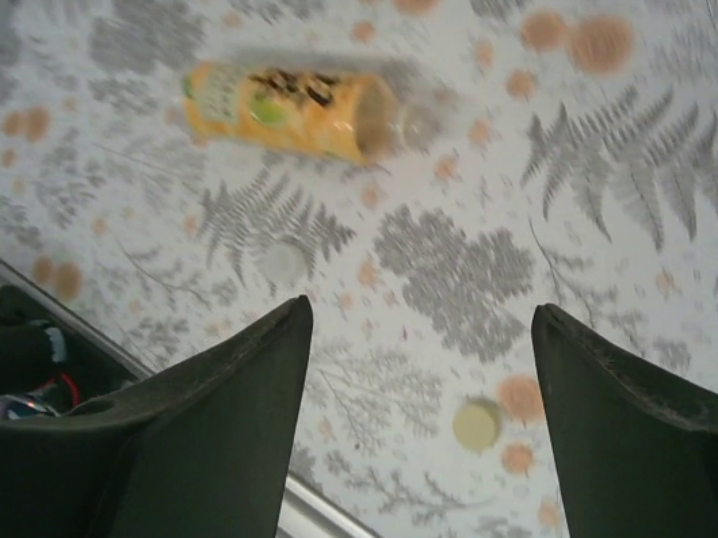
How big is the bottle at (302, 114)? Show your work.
Actual span ≈ 19.6 cm
Edges: (182, 106), (439, 124)
Span in pixels = √((439 - 182)² + (124 - 106)²) = 258 px
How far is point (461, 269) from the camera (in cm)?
37.2
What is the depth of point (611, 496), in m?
0.085
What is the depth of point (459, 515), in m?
0.356
